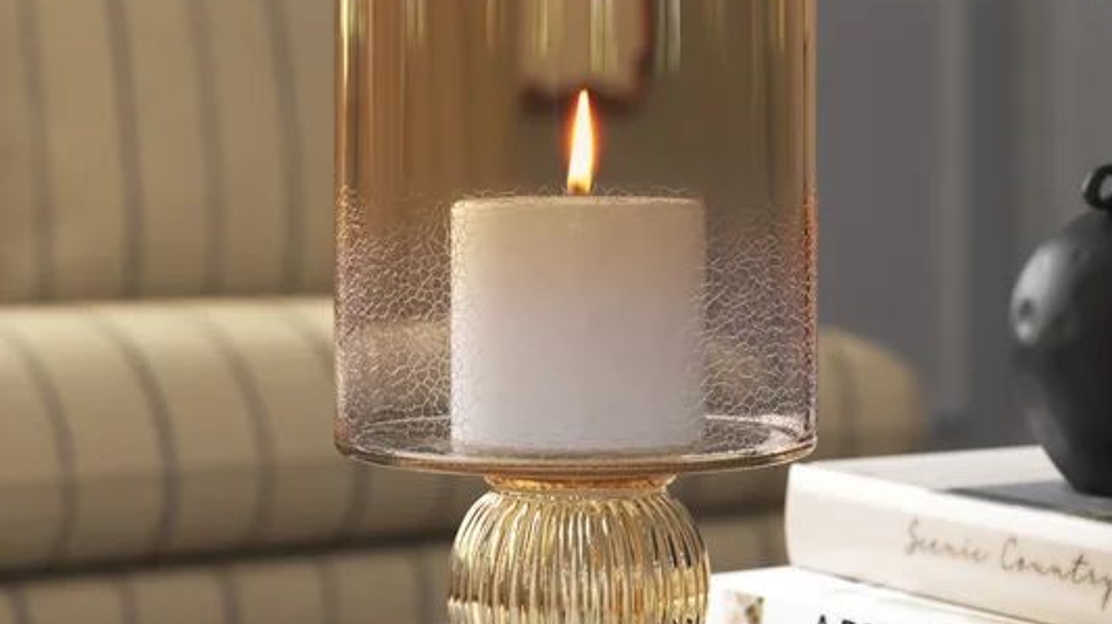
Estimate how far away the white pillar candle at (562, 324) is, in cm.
150.4
